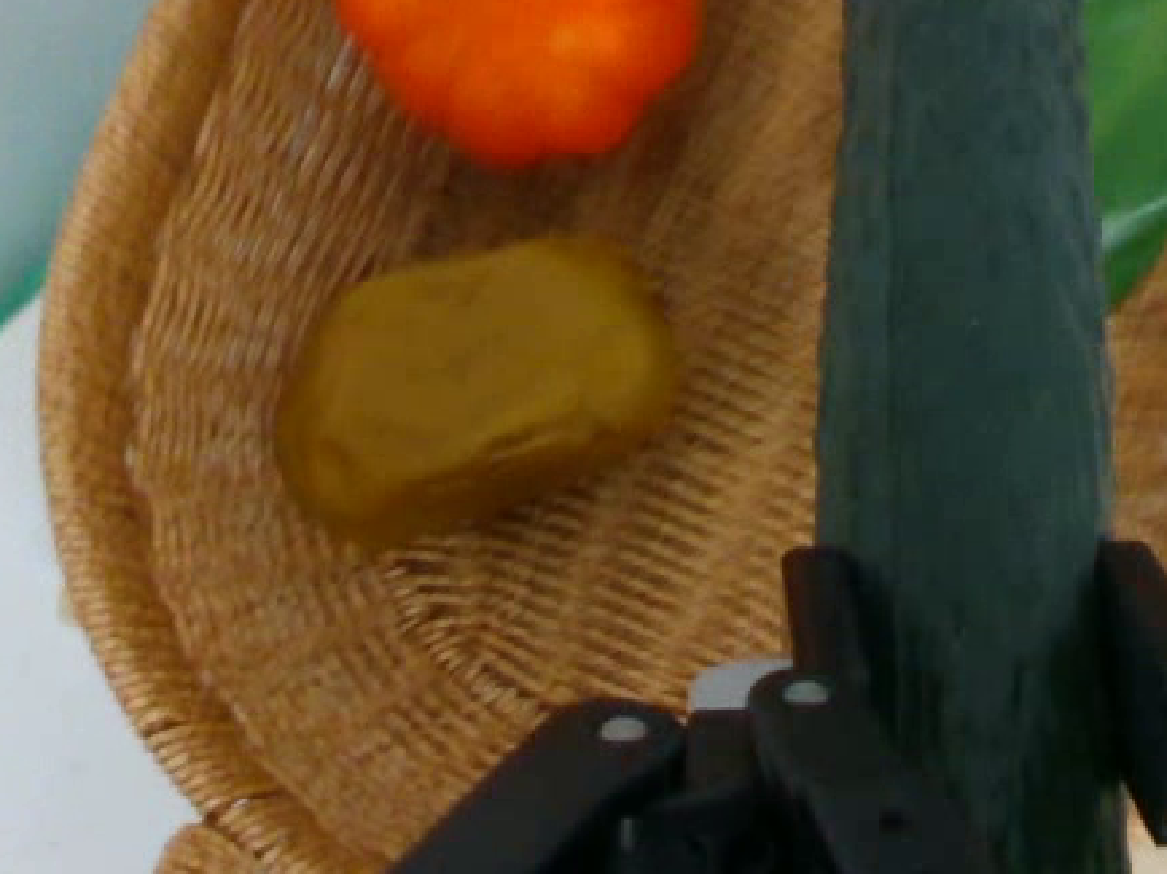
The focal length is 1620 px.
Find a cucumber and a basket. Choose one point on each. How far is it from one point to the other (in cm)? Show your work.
Cucumber: at (966, 469), depth ≈ 18.3 cm
Basket: at (321, 689), depth ≈ 38.2 cm
Offset in the image plane ≈ 13.1 cm
Depth offset = 38.2 - 18.3 = 19.9 cm
Total distance = sqrt(offset in the image plane^2 + depth offset^2) = sqrt(13.1^2 + 19.9^2) = 23.8 cm
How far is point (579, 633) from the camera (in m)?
0.397
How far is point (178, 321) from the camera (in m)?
0.369
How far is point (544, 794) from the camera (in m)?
0.133
